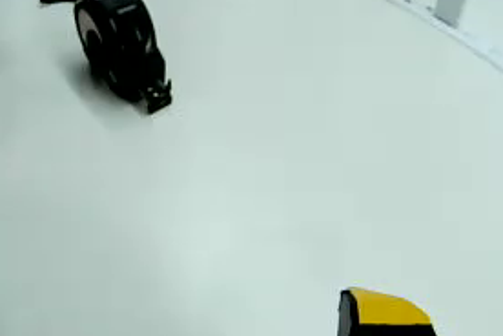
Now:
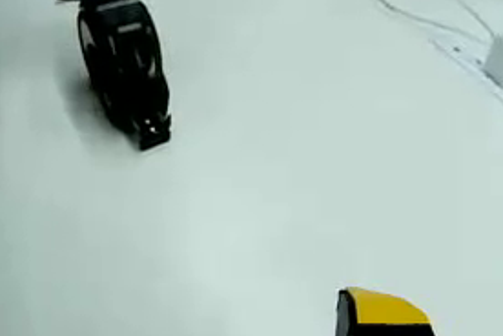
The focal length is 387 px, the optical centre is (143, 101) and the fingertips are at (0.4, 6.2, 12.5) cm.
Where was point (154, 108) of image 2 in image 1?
[154, 77]
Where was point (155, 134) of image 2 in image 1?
[159, 98]
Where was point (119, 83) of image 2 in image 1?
[120, 60]
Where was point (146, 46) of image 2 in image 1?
[143, 23]
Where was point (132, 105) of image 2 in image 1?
[134, 77]
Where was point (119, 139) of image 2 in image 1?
[126, 108]
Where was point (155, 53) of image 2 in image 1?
[150, 30]
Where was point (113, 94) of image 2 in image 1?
[117, 70]
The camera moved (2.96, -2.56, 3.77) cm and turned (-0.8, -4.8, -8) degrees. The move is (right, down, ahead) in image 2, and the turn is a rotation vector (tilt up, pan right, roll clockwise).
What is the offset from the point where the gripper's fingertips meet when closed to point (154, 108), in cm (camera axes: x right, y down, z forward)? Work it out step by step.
Same point in image 1: (154, 77)
Lens distortion: small
Corrected for the turn = (154, 77) rotated by (0.8, 4.8, 8) degrees = (190, 75)
Shift in x = 190 − 154 = 36 px
Pixels from centre = 190 − 143 = 47 px
Depth = (focal length × move right − pixels from centre × move ahead) ÷ shift = (387 × 2.96 − 47 × 3.77) ÷ 36 = (1145.52 − 177.19) ÷ 36 = 968.33 ÷ 36 = 26.9 cm
Right of the camera = (x − centre x) × depth ÷ focal length = (154 − 143) × 26.9 ÷ 387 = 0.8 cm
Down from the camera = (y − centre y) × depth ÷ focal length = (108 − 101) × 26.9 ÷ 387 = 0.5 cm
From the fingertips = (right, down, depth) − fingertips = (0.8, 0.5, 26.9) − (0.4, 6.2, 12.5) = (0.4, -5.7, 14.4) cm
Between the fingers? no
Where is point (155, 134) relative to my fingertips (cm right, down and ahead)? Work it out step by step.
Same point in image 1: (159, 98)
Lens distortion: small
Corrected for the turn = (159, 98) rotated by (0.8, 4.8, 8) degrees = (192, 97)
Shift in x = 192 − 155 = 37 px
Pixels from centre = 192 − 143 = 49 px
Depth = (focal length × move right − pixels from centre × move ahead) ÷ shift = (387 × 2.96 − 49 × 3.77) ÷ 37 = (1145.52 − 184.73) ÷ 37 = 960.79 ÷ 37 = 26.0 cm
Right of the camera = (x − centre x) × depth ÷ focal length = (155 − 143) × 26.0 ÷ 387 = 0.8 cm
Down from the camera = (y − centre y) × depth ÷ focal length = (134 − 101) × 26.0 ÷ 387 = 2.2 cm
From the fingertips = (right, down, depth) − fingertips = (0.8, 2.2, 26.0) − (0.4, 6.2, 12.5) = (0.4, -4.0, 13.5) cm
Between the fingers? no
